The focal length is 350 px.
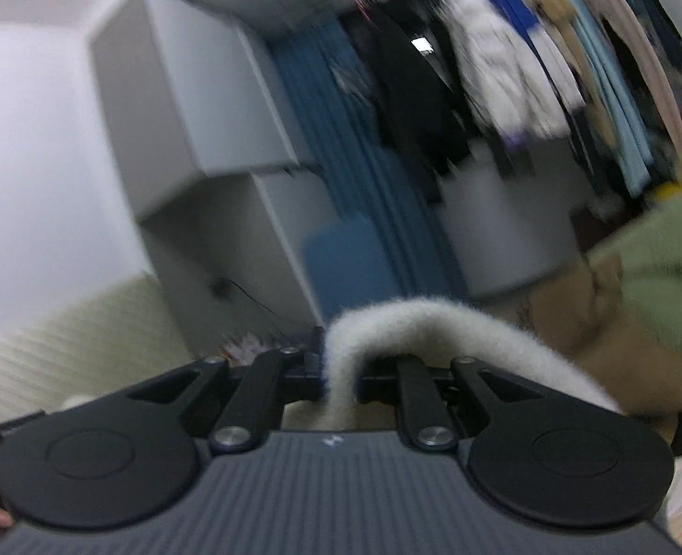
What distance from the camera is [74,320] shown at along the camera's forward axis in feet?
3.254

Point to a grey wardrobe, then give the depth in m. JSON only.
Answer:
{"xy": [199, 104], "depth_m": 1.348}

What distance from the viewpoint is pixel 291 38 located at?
7.141 feet

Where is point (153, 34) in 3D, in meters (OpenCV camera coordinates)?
(-0.867, -1.109, 1.148)

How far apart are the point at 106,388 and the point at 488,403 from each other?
134.9 centimetres

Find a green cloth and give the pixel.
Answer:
[662,263]

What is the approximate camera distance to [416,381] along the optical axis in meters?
0.084

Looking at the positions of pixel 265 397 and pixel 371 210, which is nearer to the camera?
pixel 265 397

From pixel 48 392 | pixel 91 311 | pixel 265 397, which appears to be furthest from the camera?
pixel 91 311

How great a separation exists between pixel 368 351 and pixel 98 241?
5.454 ft

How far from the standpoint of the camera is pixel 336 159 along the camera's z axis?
2354mm

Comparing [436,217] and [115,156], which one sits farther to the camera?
[436,217]

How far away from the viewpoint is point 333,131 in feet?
7.561

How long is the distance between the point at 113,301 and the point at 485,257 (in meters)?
2.262

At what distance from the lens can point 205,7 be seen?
1561 millimetres

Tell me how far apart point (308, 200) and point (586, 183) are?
5.864 feet

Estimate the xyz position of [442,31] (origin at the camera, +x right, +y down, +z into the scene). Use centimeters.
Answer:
(49.7, -116.6, 131.7)

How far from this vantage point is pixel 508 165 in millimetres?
1744

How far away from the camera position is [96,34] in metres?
1.219

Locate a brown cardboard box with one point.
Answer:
[610, 338]
